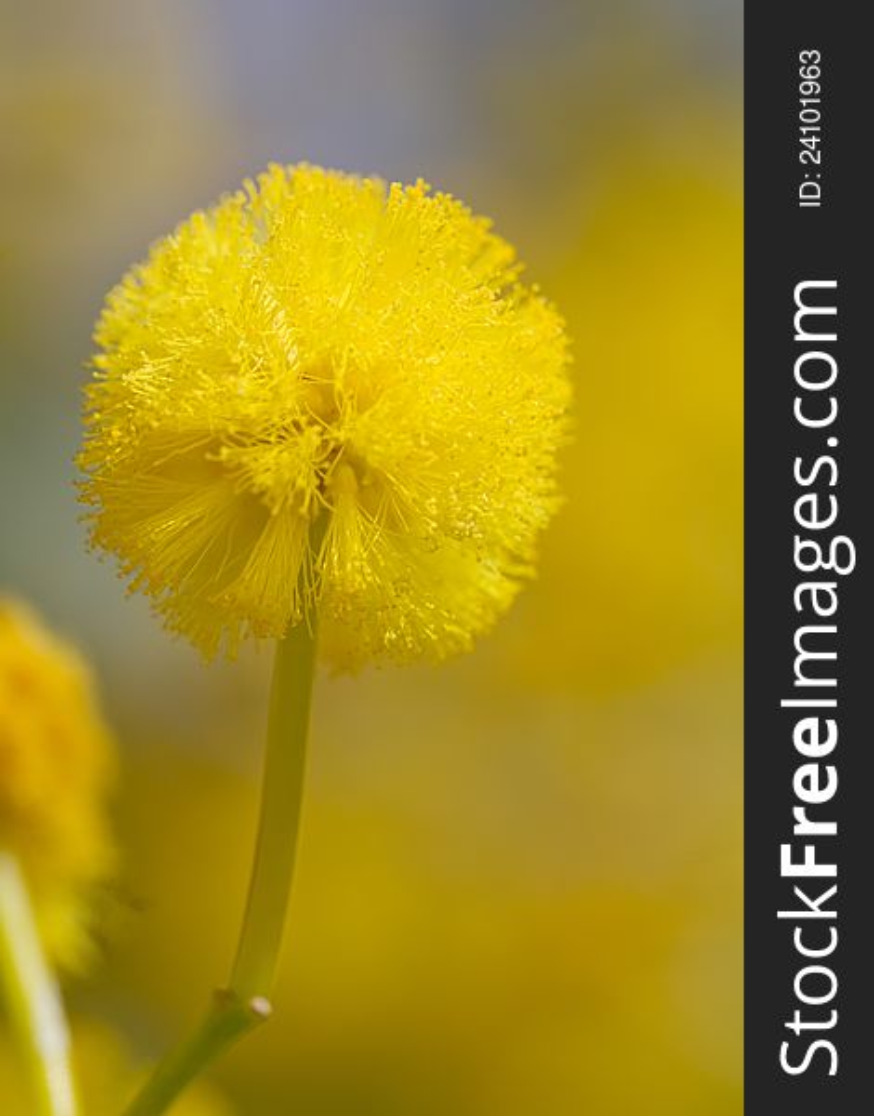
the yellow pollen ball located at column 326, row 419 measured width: 12 millimetres.
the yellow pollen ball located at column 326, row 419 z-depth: 58 millimetres.
